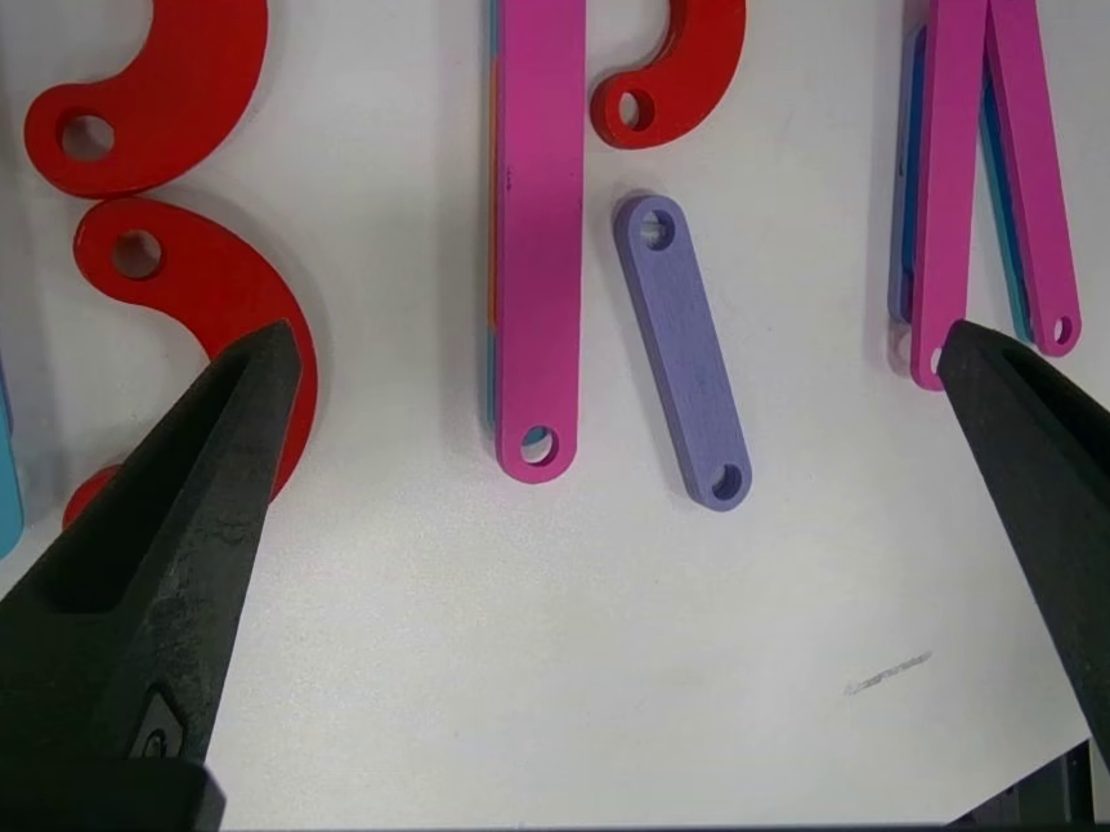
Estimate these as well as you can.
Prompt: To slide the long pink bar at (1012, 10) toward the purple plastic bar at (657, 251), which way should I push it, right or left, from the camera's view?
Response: left

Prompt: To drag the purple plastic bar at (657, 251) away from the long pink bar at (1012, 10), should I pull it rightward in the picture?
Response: no

